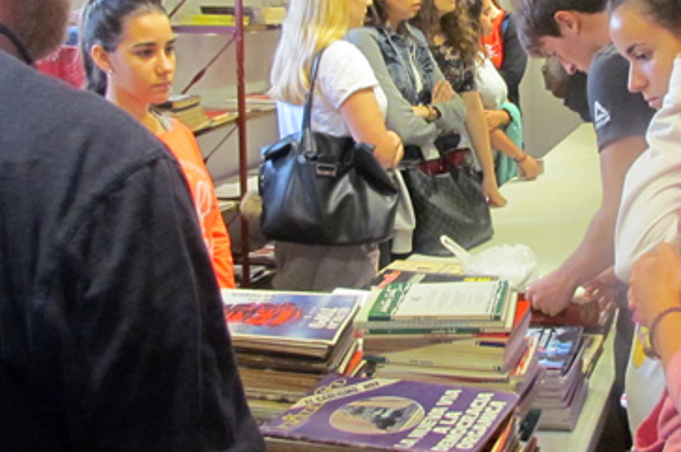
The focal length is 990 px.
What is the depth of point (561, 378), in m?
1.590
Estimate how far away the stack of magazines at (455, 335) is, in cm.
140.5
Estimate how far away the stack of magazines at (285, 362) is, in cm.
132.9
